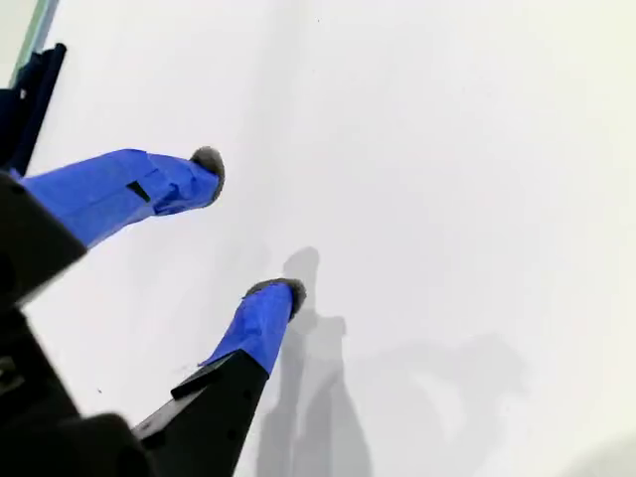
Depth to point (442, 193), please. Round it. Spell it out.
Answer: fourteen centimetres
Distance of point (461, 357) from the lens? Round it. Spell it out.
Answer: thirteen centimetres
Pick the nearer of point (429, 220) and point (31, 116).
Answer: point (429, 220)
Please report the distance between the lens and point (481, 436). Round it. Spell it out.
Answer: twelve centimetres
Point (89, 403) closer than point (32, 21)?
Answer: yes
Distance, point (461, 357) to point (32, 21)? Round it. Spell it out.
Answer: sixty-one centimetres
